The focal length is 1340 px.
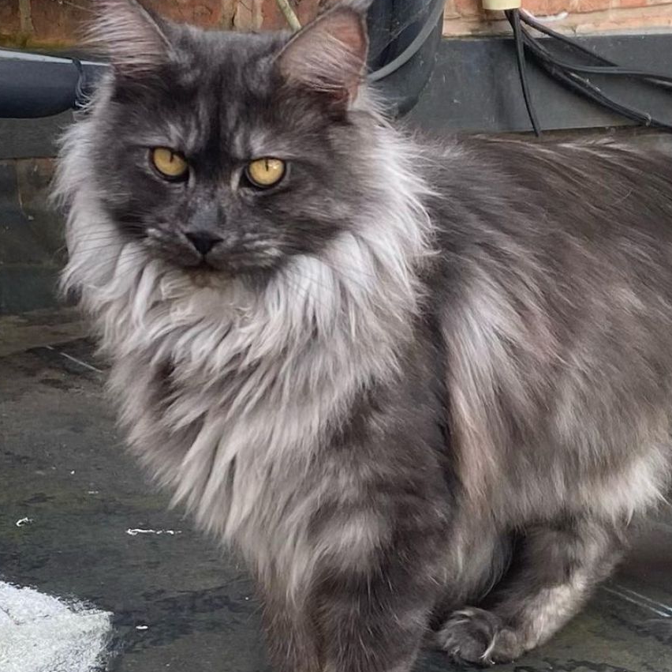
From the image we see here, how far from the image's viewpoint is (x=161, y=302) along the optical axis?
2085 millimetres

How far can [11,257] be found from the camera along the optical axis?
170 inches

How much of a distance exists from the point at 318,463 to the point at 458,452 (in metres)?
0.24

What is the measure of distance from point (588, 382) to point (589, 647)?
53cm

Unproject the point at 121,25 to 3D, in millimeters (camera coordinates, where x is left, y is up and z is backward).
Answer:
(324, 469, -2034)

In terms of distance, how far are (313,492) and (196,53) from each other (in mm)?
690

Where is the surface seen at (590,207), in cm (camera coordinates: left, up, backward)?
(-47, 24, -246)

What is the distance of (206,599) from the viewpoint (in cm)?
269

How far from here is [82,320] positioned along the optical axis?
429 centimetres

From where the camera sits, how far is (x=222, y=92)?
1.99 metres

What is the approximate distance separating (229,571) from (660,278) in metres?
1.08

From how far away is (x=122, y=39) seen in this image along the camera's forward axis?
80.7 inches

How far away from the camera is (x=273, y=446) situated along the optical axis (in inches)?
79.6

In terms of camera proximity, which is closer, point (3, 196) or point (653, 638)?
point (653, 638)

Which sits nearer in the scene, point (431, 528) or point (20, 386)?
point (431, 528)

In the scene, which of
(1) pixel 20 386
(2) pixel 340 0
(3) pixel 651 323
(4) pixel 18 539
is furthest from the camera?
(1) pixel 20 386

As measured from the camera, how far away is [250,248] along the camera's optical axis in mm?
1942

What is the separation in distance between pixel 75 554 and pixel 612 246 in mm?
1314

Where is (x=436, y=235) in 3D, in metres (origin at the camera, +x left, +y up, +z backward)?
(-0.16, 0.16, -2.18)

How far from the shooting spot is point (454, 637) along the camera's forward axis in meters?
2.47

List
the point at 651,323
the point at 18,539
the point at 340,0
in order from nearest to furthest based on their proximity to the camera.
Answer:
the point at 340,0, the point at 651,323, the point at 18,539

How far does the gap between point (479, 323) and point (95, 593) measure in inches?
41.1

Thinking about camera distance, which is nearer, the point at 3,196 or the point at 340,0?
the point at 340,0
